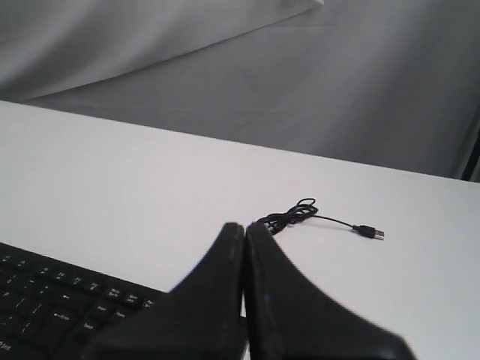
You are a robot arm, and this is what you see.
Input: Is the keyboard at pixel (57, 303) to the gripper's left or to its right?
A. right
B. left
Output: B
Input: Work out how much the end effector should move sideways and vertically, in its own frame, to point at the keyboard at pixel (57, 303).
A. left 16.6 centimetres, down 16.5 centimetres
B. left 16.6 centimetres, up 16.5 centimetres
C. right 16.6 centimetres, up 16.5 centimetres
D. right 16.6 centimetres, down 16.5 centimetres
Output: A
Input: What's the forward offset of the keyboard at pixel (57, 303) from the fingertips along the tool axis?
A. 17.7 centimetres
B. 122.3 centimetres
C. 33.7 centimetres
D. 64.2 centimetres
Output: A
